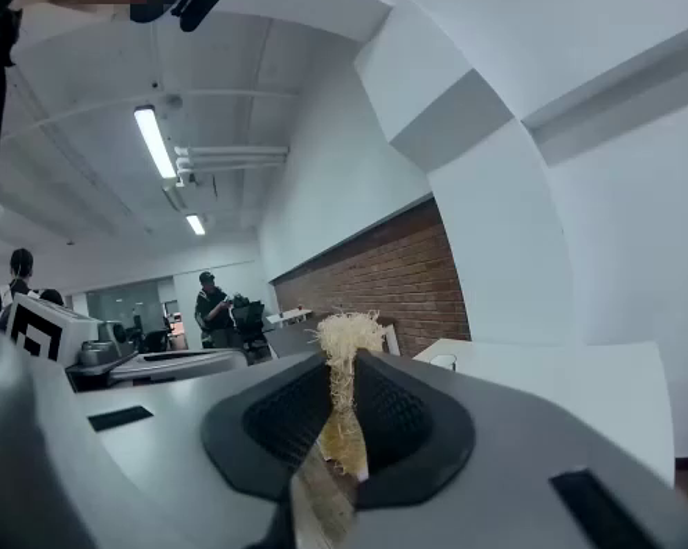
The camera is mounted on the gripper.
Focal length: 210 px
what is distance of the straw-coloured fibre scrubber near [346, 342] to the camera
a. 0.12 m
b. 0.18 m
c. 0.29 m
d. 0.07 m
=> a
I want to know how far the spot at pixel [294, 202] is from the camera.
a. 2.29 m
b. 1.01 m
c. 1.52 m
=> a
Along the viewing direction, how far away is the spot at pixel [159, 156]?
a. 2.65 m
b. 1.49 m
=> b
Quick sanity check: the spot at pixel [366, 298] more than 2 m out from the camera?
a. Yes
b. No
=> b
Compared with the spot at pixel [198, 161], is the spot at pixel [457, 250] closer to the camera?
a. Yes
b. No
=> a
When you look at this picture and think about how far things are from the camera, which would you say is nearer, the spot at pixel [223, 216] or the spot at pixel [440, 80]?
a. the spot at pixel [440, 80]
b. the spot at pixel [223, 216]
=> a
